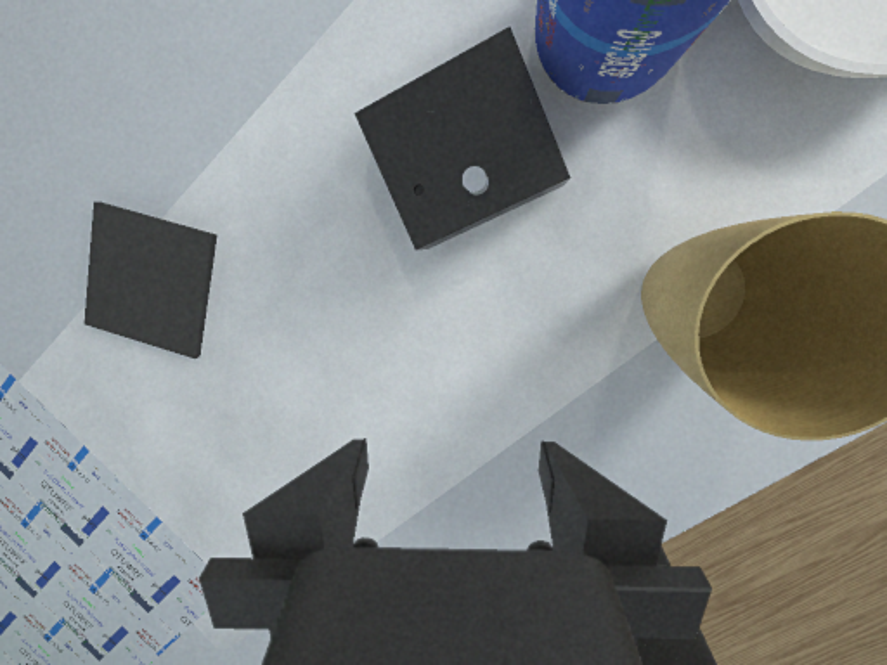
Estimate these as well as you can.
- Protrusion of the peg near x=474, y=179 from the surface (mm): 13
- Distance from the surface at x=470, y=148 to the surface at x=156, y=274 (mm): 192
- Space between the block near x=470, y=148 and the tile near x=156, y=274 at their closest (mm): 106
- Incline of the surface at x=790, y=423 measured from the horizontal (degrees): 90
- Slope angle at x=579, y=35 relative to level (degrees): 90
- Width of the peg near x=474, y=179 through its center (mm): 10
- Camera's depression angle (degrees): 76
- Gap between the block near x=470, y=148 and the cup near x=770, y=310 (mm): 52
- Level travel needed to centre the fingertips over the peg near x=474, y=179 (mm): 89
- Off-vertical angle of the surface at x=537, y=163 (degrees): 90
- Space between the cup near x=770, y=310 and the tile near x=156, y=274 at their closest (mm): 224
